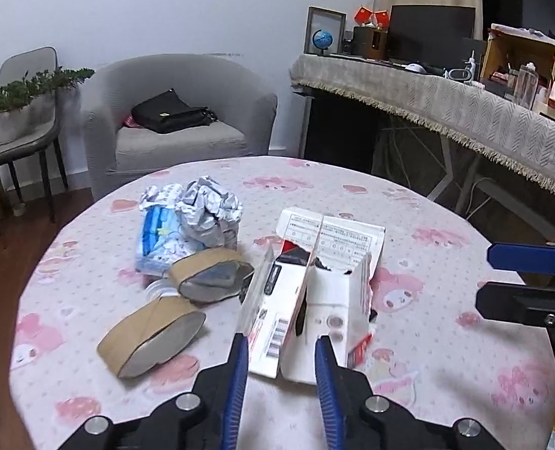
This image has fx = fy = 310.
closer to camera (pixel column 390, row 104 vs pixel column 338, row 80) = pixel column 390, row 104
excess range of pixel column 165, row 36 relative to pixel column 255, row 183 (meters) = 0.90
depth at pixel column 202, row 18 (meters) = 1.31
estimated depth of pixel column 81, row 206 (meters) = 1.32
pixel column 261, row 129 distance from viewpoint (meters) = 1.12
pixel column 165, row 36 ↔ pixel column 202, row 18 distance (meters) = 0.21
